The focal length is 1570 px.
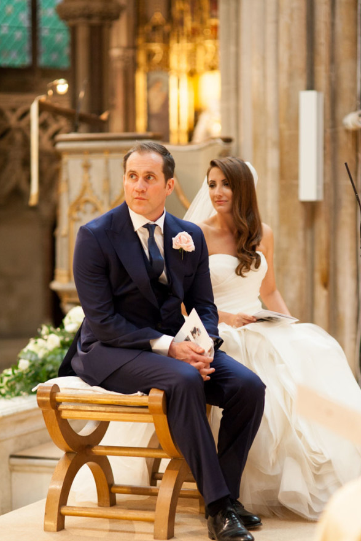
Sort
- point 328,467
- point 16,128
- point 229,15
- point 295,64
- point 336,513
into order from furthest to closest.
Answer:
point 16,128 > point 229,15 > point 295,64 > point 328,467 > point 336,513

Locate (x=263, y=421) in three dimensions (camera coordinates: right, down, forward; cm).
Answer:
(37, 68, 708)

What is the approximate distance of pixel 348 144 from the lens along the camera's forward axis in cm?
1222

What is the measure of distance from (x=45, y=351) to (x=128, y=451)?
386 centimetres

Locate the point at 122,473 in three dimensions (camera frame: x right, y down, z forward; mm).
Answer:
(-289, 1011, 7845)

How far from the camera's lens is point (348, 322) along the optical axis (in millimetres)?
12435

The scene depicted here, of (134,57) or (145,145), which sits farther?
(134,57)

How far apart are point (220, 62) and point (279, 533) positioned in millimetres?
11203

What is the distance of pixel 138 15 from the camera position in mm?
25498

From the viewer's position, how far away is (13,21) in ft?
91.8

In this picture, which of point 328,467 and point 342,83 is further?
point 342,83

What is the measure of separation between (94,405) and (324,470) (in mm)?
1222

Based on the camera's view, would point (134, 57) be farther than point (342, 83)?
Yes

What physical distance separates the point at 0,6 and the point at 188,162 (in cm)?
1396

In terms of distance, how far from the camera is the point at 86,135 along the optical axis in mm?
15380

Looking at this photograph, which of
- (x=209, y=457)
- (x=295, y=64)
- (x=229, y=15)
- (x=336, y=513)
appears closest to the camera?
(x=336, y=513)

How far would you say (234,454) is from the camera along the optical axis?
6.36m

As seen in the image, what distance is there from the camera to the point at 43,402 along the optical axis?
627 centimetres

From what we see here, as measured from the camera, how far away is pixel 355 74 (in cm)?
1222

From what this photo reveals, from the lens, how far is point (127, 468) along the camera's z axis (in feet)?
25.8

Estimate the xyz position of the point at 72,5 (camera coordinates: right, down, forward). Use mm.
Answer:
(-1635, -4007, 23780)

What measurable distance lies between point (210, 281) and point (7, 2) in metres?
21.2

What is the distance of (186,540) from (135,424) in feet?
6.21
